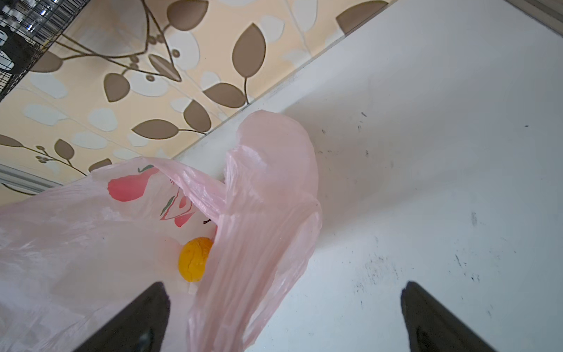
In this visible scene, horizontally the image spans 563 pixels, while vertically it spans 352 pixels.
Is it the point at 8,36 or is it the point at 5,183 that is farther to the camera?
the point at 5,183

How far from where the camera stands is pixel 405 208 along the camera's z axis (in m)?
0.284

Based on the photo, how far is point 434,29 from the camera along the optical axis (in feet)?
1.163

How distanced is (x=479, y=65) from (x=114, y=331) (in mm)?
417

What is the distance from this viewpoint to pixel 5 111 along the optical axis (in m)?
0.554

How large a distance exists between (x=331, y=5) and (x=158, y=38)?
0.354m

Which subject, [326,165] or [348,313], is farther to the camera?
[326,165]

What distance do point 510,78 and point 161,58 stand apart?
59.0 centimetres

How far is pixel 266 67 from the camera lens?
21.23 inches

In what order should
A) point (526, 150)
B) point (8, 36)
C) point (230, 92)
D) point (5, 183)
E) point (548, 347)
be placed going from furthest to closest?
point (5, 183)
point (230, 92)
point (8, 36)
point (526, 150)
point (548, 347)

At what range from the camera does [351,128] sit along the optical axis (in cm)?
37.2

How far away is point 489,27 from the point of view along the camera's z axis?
1.005ft

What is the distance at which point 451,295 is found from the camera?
23.2cm

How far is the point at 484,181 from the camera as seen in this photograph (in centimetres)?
24.9

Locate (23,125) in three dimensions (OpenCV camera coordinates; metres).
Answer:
(-0.639, -0.119, 0.588)

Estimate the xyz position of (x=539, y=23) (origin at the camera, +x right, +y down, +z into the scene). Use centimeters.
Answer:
(31.8, -17.6, 27.4)

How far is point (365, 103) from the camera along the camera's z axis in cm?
37.7

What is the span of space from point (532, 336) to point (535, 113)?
202mm

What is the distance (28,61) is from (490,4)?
664mm

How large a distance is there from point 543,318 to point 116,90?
74.8 cm

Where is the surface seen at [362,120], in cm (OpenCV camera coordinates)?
(12.9, -8.3, 36.7)

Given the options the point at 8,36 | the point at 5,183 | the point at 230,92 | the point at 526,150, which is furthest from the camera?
the point at 5,183

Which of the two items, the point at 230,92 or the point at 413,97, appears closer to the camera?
the point at 413,97
